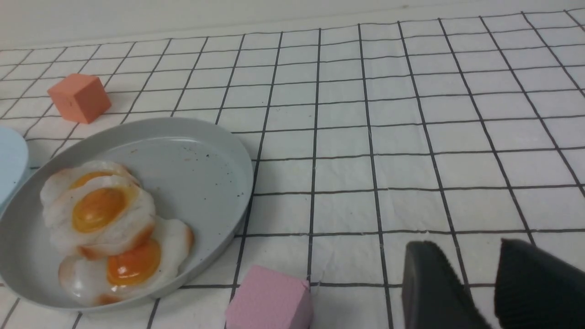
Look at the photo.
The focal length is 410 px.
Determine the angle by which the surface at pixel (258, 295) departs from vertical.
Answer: About 88°.
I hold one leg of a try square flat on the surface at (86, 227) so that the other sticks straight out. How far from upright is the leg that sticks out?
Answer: About 29°.
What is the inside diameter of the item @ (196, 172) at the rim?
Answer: About 7.1 inches.
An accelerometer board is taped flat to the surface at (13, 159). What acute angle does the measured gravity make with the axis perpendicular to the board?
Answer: About 25°.
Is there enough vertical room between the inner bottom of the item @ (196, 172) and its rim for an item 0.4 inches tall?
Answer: Yes.
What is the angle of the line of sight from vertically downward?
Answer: About 47°.
